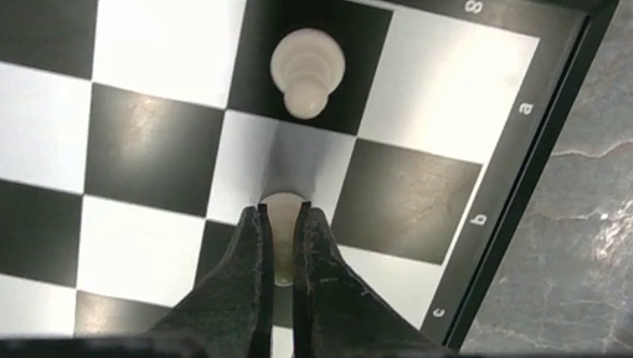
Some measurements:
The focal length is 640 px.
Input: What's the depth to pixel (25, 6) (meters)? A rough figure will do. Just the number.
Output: 0.14
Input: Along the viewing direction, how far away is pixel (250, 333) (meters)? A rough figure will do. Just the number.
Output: 0.08
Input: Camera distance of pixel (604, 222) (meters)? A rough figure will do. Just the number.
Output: 0.18
